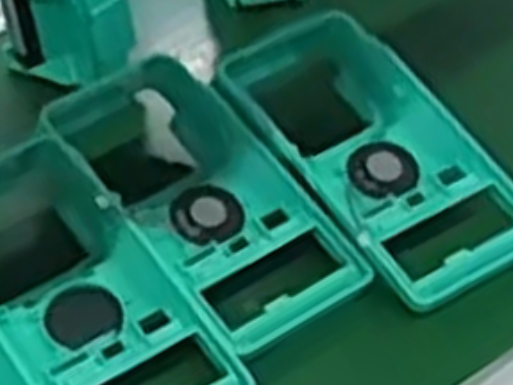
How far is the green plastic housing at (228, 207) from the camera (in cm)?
66.3
